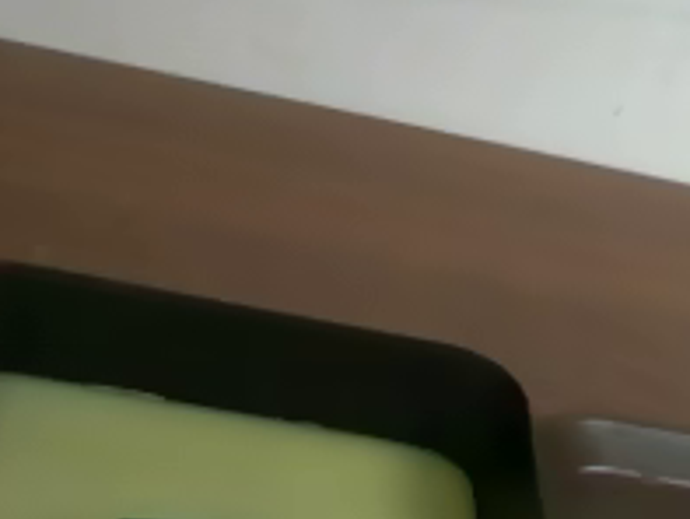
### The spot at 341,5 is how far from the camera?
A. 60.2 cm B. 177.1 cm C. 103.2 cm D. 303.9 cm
A

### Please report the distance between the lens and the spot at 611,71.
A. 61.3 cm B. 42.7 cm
A

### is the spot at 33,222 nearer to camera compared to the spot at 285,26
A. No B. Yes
B

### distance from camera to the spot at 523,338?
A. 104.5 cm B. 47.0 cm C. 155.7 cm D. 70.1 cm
B

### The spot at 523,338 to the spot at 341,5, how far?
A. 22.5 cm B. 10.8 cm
A

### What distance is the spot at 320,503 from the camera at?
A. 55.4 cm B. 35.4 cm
B

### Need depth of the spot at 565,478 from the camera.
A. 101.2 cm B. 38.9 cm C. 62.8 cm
B

